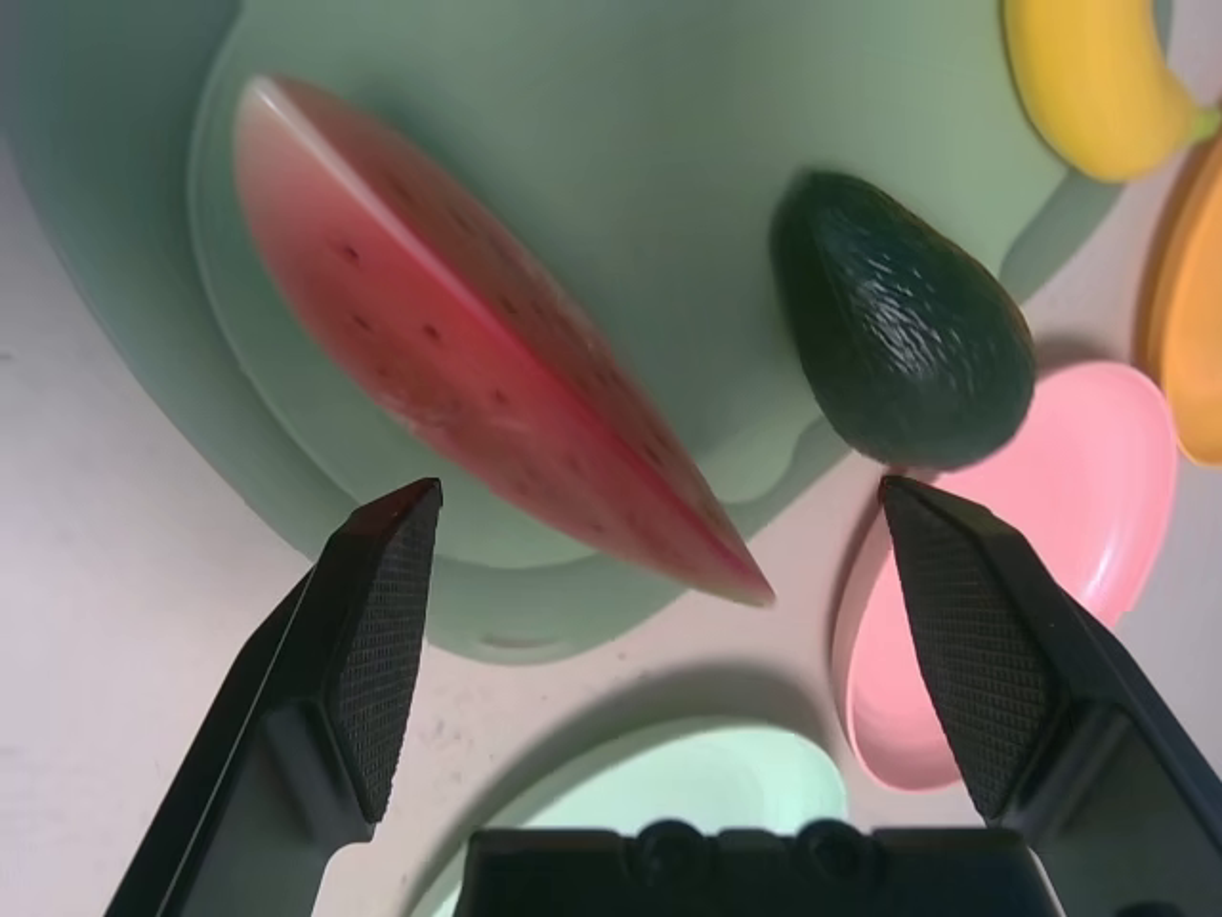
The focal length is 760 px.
If the gripper fingers can only open to 3.4 centimeters, is the dark green toy avocado at (913, 342) narrow enough to fit between them? True or false? Answer: false
The dark green toy avocado at (913, 342) stays put; if you carried the red watermelon wedge at (413, 287) there, would you move it right or left across the image? Answer: right
which way does the dark green toy avocado at (913, 342) need to move to get to the banana at (1100, 94)? left or right? Answer: right
For reaching the dark green toy avocado at (913, 342), does the banana at (1100, 94) go up or down in the picture? Answer: down
Should the red watermelon wedge at (413, 287) go down or up in the frame in order to reach the banana at (1100, 94)? Answer: up
Which way, closer to the camera or farther from it, must the red watermelon wedge at (413, 287) be carried to arrive at the dark green toy avocado at (913, 342)? Answer: farther
